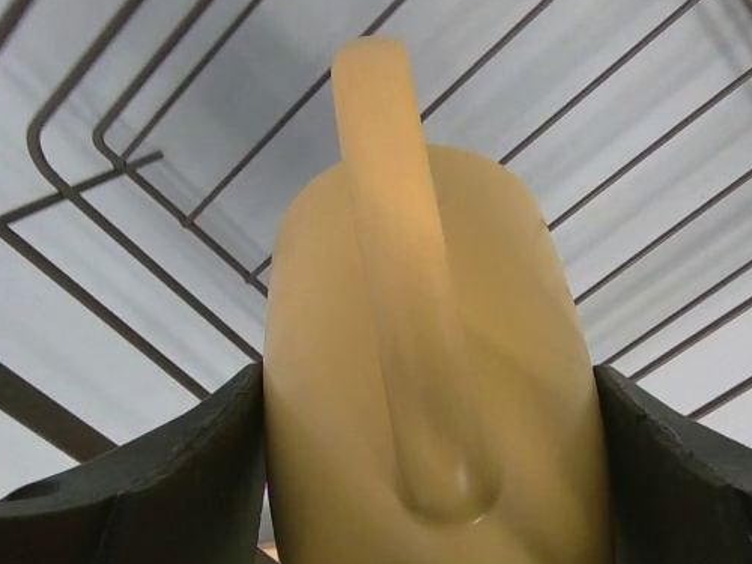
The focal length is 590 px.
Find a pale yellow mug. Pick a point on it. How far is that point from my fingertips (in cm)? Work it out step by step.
Where the fingertips would meet: pixel (439, 380), depth ~ 14.9 cm
Pale yellow mug: pixel (439, 486), depth ~ 8.6 cm
Ahead = object depth - fingertip depth = 8.6 - 14.9 = -6.3 cm
Right of the fingertips ~ 0.1 cm
Down from the fingertips ~ 0.8 cm
Total distance = sqrt(ahead**2 + right**2 + down**2) = sqrt((-6.3)**2 + 0.1**2 + 0.8**2) = 6.4 cm
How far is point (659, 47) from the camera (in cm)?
20.3
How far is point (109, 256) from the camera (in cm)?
24.5
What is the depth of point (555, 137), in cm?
21.8
